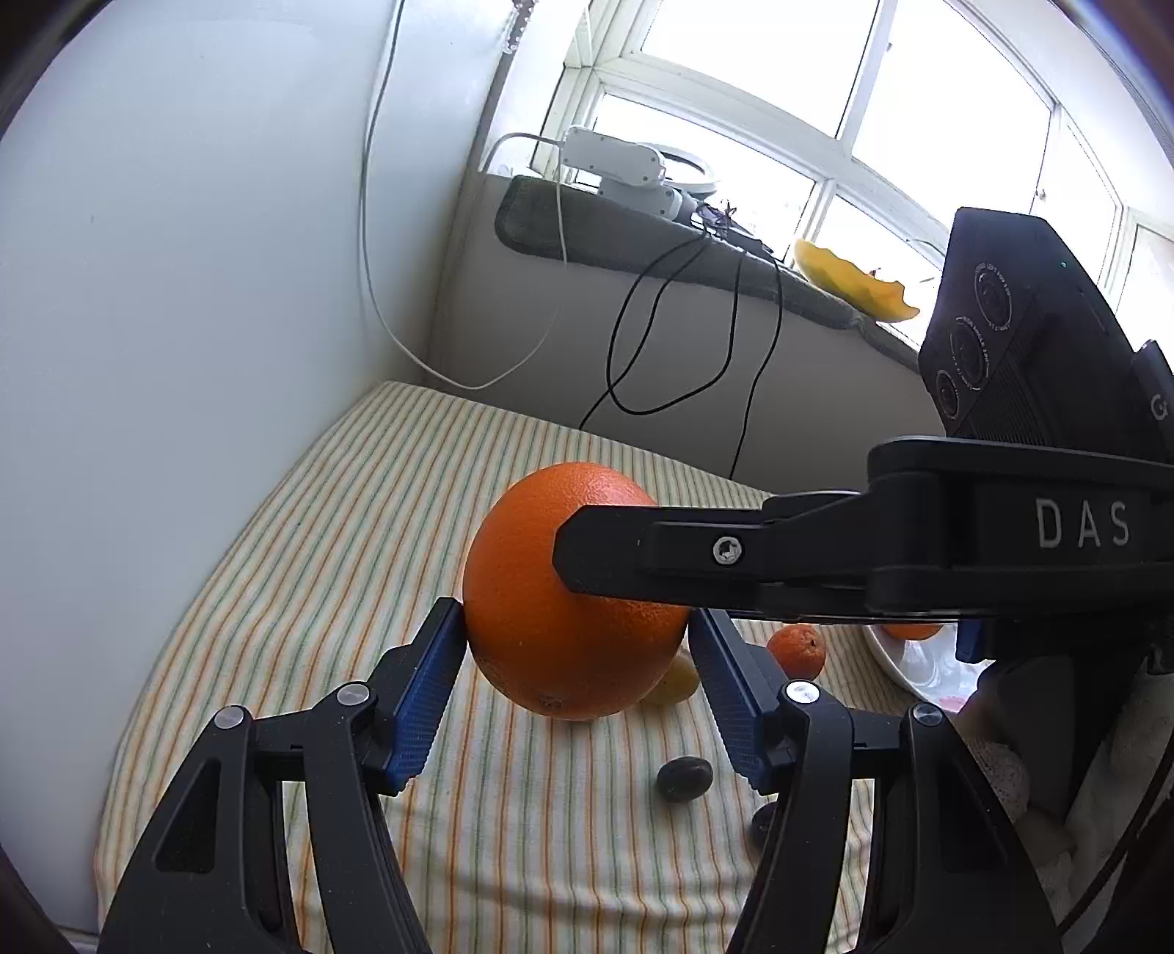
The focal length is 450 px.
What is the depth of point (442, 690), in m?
0.091
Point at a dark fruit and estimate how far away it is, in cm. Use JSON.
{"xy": [682, 780], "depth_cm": 15.9}
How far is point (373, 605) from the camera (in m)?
0.204
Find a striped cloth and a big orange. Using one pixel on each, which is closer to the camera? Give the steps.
Striped cloth: pixel (532, 836), depth ≈ 14.0 cm
Big orange: pixel (564, 654), depth ≈ 9.4 cm
Compare the depths: 9.4 < 14.0
Closer to the camera: big orange
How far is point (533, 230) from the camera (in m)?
0.411
